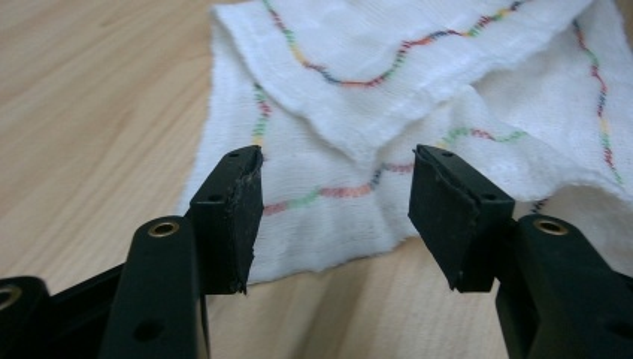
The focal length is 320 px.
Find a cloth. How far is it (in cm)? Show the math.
Location: (499, 86)
Opposite edges: (202, 140), (626, 140)
Size in pixels = 626 - 202 = 424 px
Physical size ≈ 21.4 cm
Depth = focal length × physical size / size in pixels = 320 × 21.4 / 424 = 16.2 cm
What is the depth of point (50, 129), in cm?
15.2
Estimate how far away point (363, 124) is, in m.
0.157
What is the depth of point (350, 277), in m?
0.124
